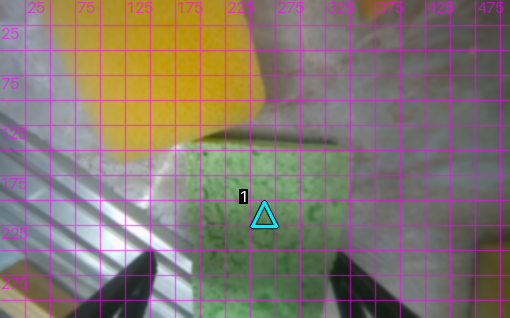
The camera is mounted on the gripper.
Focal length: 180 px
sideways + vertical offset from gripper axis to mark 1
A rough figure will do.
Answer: 12 mm right / 29 mm up.
